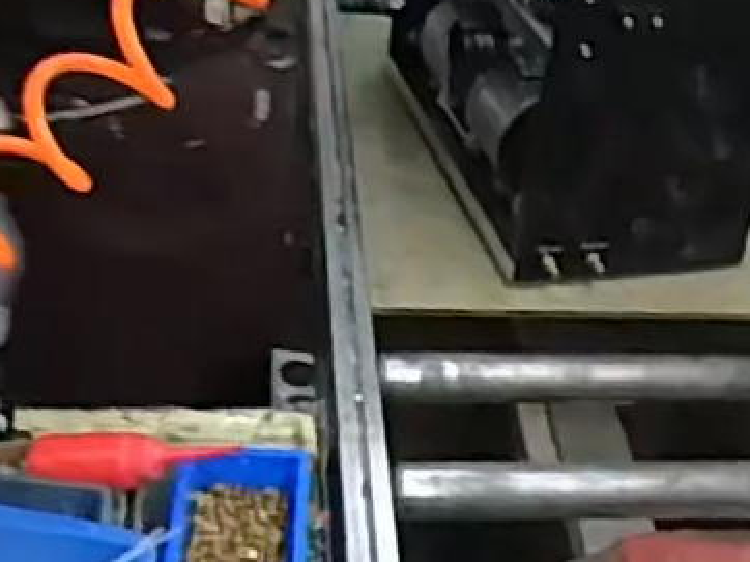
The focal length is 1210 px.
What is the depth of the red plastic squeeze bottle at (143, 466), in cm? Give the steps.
Endpoints: (25, 450), (236, 450)
True span ≈ 15.9 cm
Span in pixels = 236 − 25 = 211 px
Distance from the camera = focal length × true span ÷ span in pixels = 1210 × 15.9 ÷ 211 = 91.2 cm
